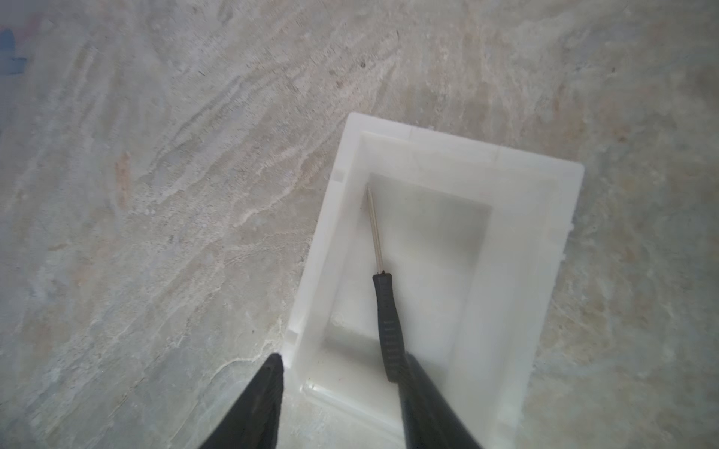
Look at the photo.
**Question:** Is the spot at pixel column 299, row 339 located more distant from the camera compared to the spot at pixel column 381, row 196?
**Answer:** No.

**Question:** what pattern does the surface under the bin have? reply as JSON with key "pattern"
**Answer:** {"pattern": "marble-like veining"}

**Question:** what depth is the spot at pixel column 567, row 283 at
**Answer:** 7.3 inches.

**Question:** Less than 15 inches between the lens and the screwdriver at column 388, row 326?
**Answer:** Yes.

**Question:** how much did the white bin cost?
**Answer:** can't tell from the photo

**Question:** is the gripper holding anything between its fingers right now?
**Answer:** No, the fingers are open with nothing gripped between them.

